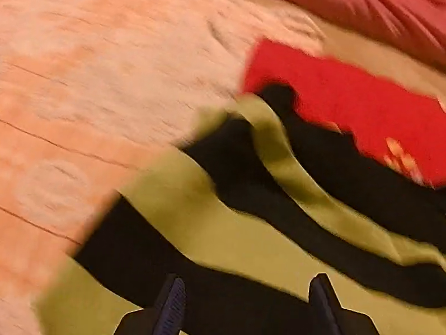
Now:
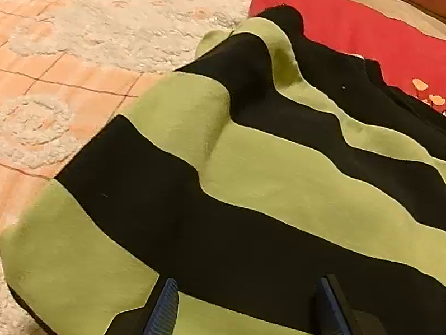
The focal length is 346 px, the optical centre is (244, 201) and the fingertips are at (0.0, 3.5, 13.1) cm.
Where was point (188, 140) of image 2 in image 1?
[181, 221]
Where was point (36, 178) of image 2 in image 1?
[62, 239]
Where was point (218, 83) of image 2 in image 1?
[207, 168]
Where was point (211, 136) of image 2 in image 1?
[201, 217]
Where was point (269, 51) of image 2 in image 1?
[254, 133]
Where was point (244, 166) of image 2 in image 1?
[229, 244]
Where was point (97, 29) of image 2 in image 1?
[109, 97]
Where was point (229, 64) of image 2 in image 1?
[219, 148]
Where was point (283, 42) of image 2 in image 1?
[270, 120]
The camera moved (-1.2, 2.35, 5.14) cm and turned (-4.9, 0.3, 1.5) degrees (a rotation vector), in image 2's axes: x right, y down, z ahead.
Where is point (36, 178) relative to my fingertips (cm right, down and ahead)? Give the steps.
Match in image 1: (62, 239)
Lens distortion: too large to triangulate
Depth ≈ 16.4 cm
Right of the camera ≈ -11.4 cm
Down from the camera ≈ -1.2 cm
Offset = (right, down, depth) - fingertips = (-11.4, -1.2, 16.4) - (0.0, 3.5, 13.1) = (-11.4, -4.7, 3.3) cm
Is that point where the fingertips would close? no
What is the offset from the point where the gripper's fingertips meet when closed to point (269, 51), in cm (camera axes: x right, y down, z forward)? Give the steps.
Match in image 1: (254, 133)
Lens distortion: too large to triangulate
Depth ≈ 17.1 cm
Right of the camera ≈ 1.3 cm
Down from the camera ≈ -8.0 cm
Offset = (right, down, depth) - fingertips = (1.3, -8.0, 17.1) - (0.0, 3.5, 13.1) = (1.3, -11.5, 4.0) cm
Is that point where the fingertips would close? no
